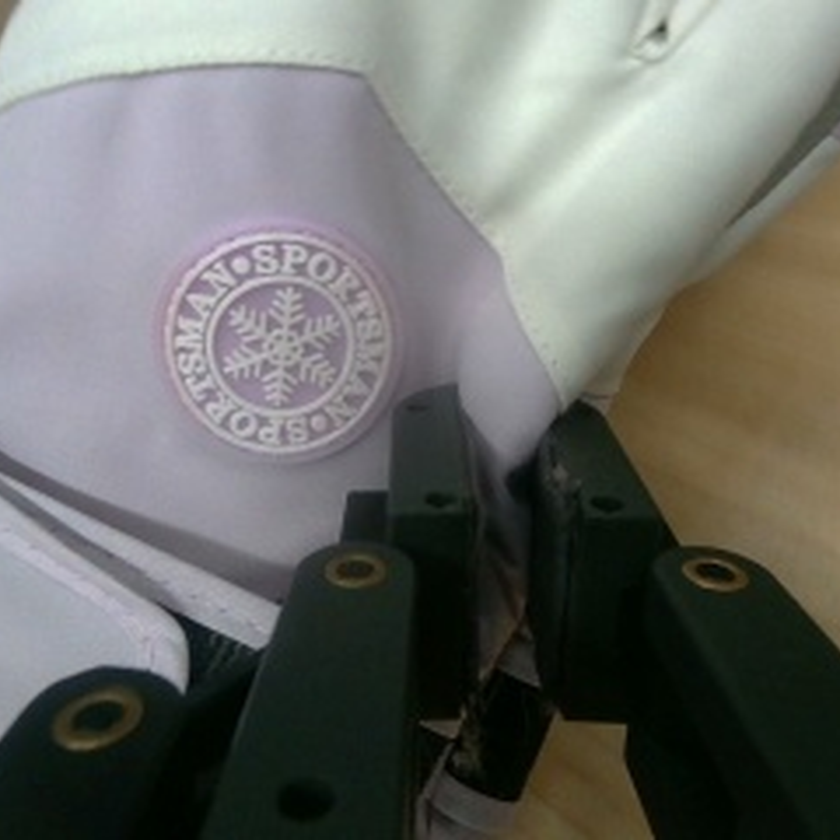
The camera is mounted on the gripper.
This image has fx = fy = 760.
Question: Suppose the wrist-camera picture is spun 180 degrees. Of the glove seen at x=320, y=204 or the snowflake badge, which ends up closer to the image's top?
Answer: the snowflake badge

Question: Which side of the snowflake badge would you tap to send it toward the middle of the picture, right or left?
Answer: left

